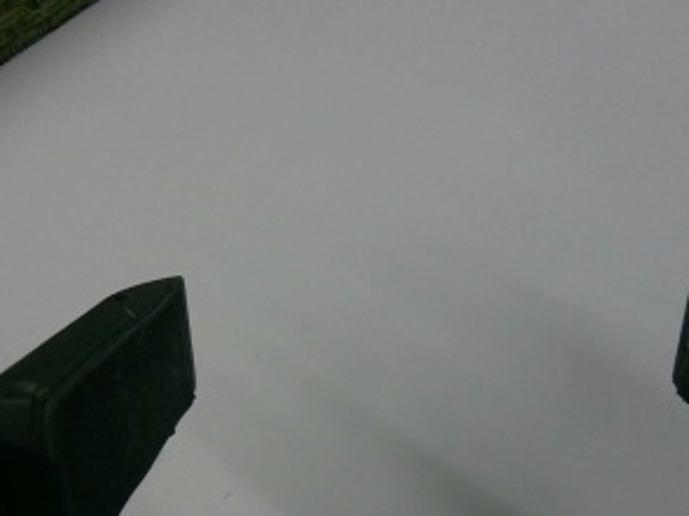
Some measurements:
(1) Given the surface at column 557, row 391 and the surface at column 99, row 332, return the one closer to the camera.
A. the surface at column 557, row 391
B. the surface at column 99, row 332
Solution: B
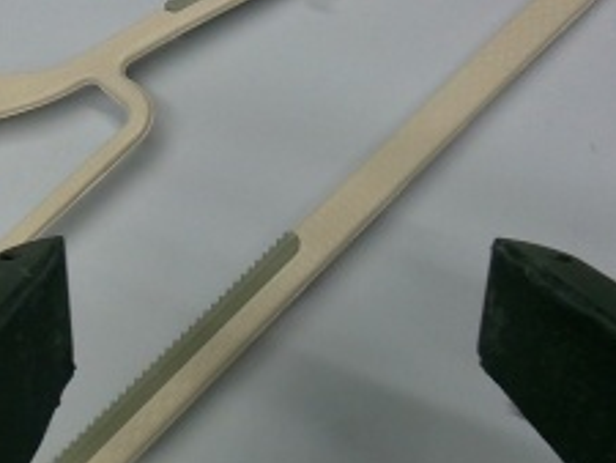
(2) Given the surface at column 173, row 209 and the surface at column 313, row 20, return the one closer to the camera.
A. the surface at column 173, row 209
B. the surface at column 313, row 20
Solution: A
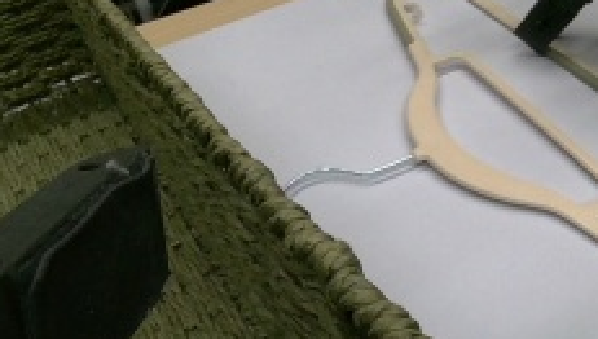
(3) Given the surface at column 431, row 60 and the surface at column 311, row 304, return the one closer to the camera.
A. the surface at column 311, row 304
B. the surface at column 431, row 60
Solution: A
